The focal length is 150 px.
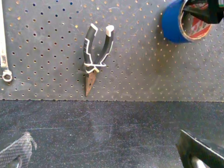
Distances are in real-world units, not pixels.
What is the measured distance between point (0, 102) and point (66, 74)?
0.148 meters

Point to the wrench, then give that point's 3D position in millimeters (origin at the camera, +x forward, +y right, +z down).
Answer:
(0,37), at (258, -203, -84)

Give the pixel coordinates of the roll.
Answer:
[183, 21]

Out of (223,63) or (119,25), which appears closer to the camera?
(119,25)

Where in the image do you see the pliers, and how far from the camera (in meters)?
[88, 47], 0.274 meters

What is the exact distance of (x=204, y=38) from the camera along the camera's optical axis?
0.400 m

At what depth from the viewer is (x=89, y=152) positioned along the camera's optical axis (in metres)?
0.252

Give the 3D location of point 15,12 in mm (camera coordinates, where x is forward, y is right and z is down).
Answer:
(256, -173, -128)

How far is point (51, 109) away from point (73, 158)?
123mm

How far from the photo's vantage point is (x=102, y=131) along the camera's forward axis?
29.9 centimetres

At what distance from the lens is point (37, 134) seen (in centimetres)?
25.7

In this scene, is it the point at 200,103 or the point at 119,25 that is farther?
the point at 200,103

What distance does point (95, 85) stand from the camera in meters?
0.361

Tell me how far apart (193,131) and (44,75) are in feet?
1.180

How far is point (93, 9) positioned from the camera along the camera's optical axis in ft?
0.963

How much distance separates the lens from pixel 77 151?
24.8 centimetres

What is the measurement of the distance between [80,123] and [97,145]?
5.9 cm

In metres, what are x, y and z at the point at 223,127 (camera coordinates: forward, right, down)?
(0.403, 0.282, 0.110)

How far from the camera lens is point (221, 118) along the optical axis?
0.437 m
